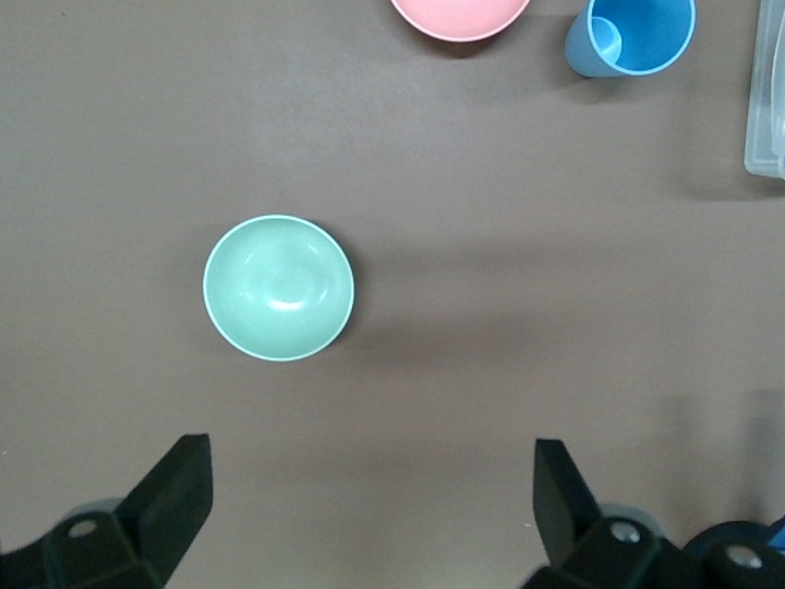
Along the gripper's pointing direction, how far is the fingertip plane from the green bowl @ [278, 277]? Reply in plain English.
It's 37.6 cm.
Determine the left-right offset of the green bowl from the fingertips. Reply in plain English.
Looks like 11.8 cm to the left.
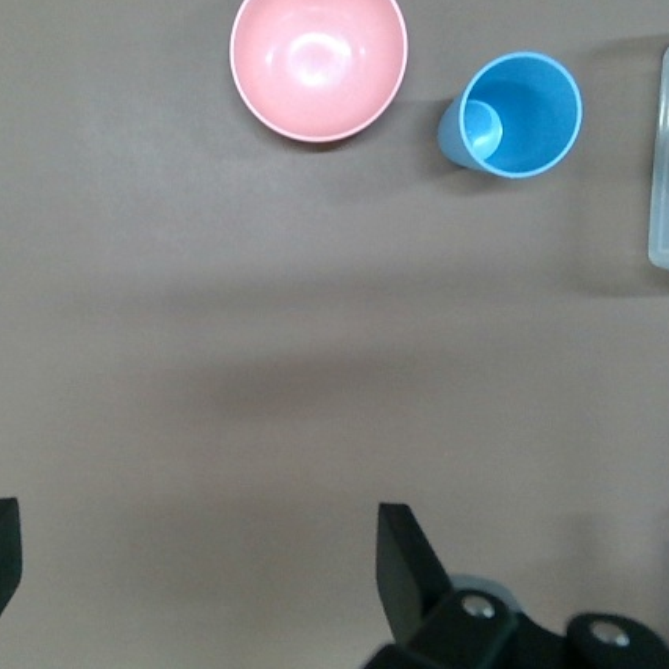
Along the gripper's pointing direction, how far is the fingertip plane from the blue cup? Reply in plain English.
It's 34.5 cm.
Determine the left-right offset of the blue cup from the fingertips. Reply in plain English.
Looks like 23.3 cm to the right.
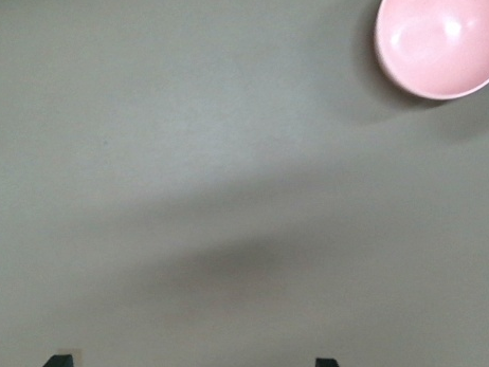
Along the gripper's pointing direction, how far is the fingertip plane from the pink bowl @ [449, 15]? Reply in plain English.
It's 27.9 cm.
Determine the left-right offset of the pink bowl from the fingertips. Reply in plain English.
Looks like 24.3 cm to the right.
